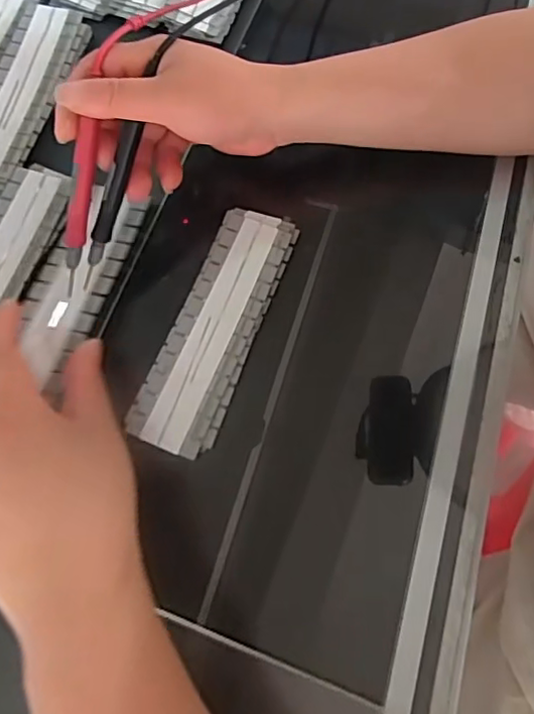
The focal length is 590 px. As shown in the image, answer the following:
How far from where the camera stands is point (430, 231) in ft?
3.754

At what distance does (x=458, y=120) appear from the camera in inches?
11.21

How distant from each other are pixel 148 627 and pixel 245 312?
139 mm

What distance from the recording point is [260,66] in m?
0.290

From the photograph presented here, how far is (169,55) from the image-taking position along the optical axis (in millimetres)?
276

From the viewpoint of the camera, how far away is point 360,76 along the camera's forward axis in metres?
0.281

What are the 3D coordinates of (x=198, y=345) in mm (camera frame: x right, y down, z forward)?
(-33, -14, 345)

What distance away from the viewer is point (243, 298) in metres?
0.347

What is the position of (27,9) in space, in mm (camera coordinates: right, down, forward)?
(-169, -244, 388)

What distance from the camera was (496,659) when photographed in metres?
0.503

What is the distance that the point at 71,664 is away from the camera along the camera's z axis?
0.913ft

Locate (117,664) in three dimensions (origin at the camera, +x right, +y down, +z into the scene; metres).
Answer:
(-0.049, 0.100, 0.279)

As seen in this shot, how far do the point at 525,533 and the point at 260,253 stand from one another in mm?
303

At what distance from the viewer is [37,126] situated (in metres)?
0.379
